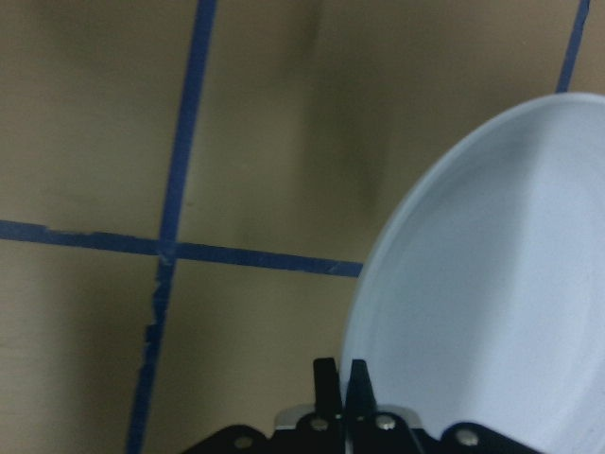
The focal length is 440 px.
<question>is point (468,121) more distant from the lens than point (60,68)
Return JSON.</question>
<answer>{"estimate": true}</answer>
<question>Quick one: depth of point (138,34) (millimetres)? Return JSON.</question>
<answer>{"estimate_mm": 234}</answer>
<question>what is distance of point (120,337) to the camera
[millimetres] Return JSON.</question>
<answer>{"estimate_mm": 262}</answer>
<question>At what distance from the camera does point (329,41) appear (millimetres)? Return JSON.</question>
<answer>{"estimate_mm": 263}</answer>
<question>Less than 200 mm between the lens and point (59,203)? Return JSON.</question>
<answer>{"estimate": false}</answer>
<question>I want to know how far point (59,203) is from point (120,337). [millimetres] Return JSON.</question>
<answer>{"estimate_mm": 85}</answer>
